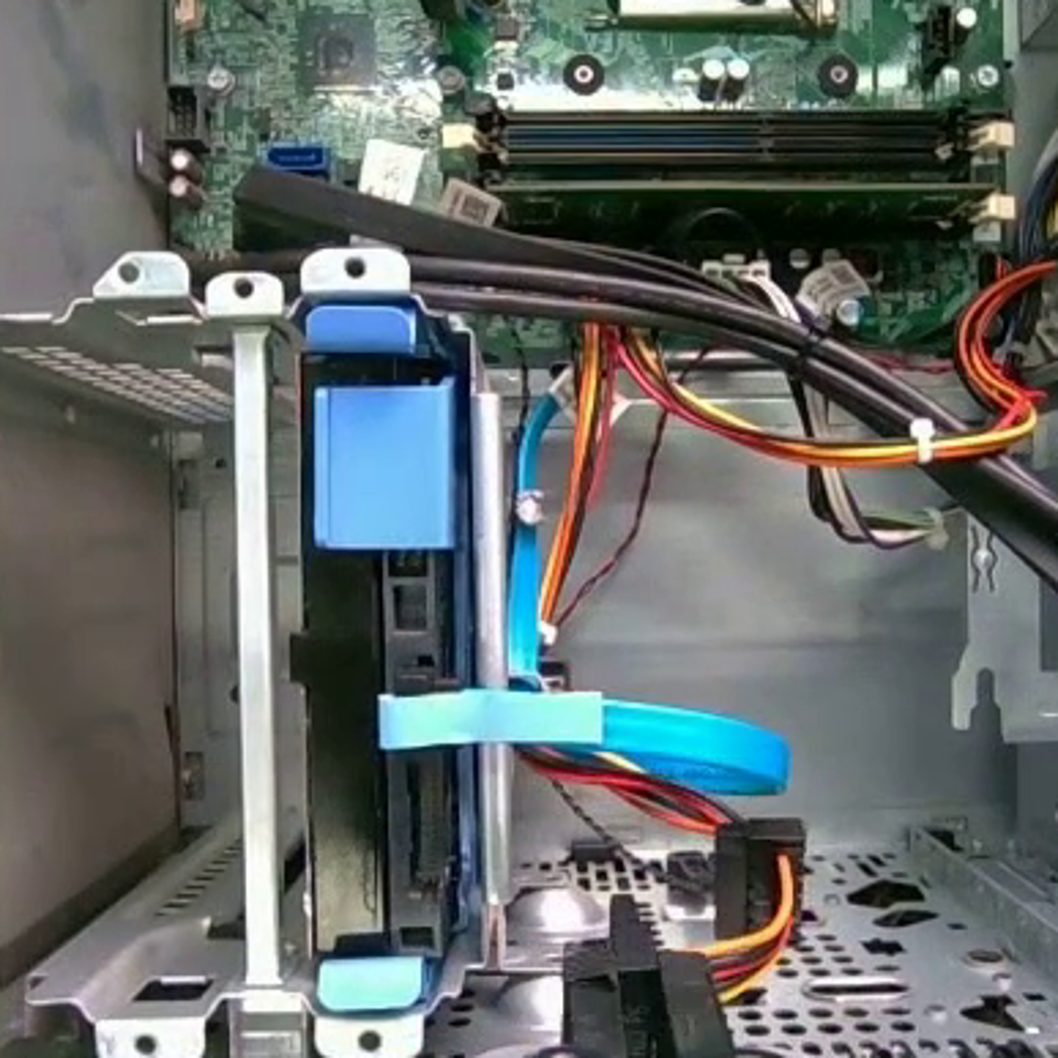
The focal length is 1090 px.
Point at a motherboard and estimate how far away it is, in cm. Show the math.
Position in the image: (687, 77)
Edges: (170, 123), (1007, 123)
Span in pixels = 1007 - 170 = 837 px
Real span: about 23.8 cm
Depth = focal length * real span / span in pixels = 1090 * 23.8 / 837 = 31.0 cm
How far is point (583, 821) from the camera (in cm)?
32.9
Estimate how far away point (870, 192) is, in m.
0.28
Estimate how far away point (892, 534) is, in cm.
29.4
